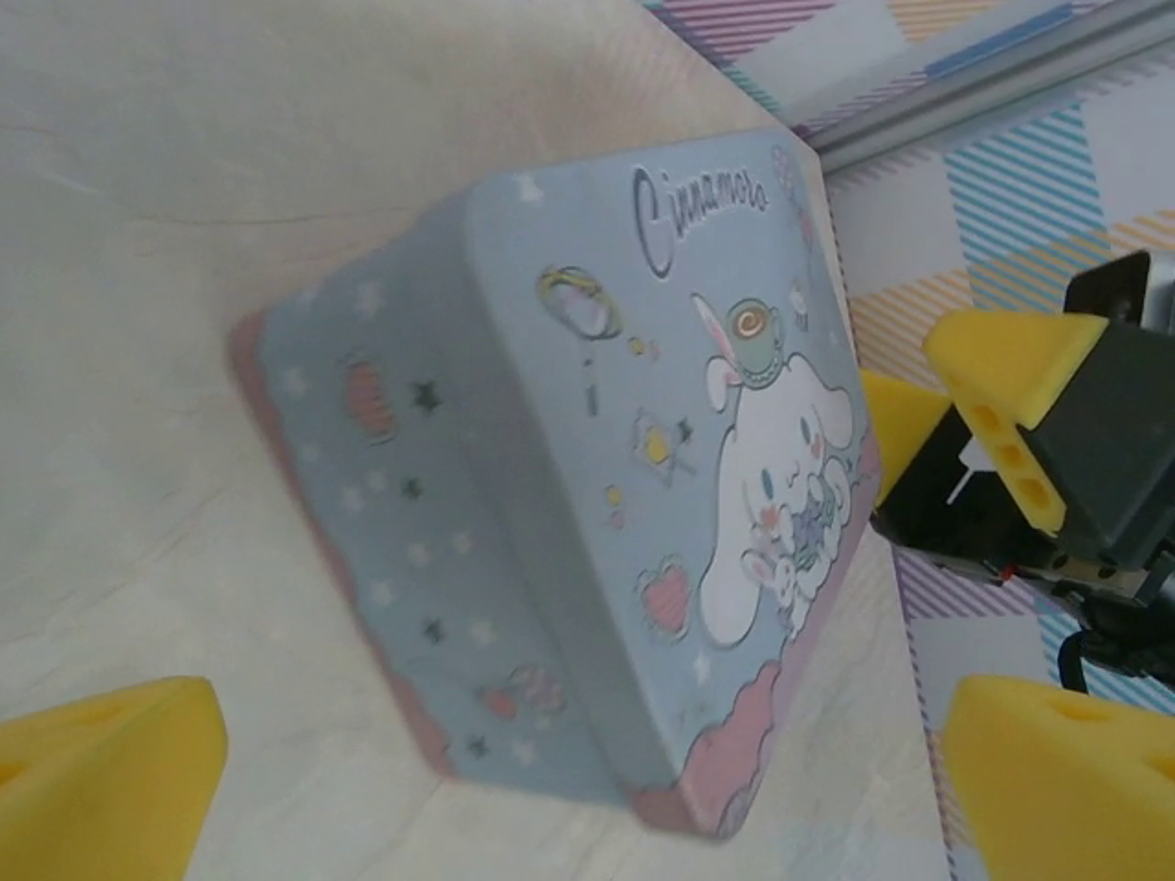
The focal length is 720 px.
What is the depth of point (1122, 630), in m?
0.236
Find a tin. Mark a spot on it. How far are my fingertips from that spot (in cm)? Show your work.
Where the fingertips would meet: pixel (583, 715), depth ~ 9.3 cm
Tin: pixel (606, 478), depth ~ 12.0 cm
Forward = object depth - fingertip depth = 12.0 - 9.3 = 2.7 cm
Right of the fingertips ~ 0.4 cm
Down from the fingertips ~ -2.9 cm
Distance = sqrt(forward**2 + right**2 + down**2) = sqrt(2.7**2 + 0.4**2 + (-2.9)**2) = 4.0 cm
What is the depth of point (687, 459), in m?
0.143
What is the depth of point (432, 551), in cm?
13.8
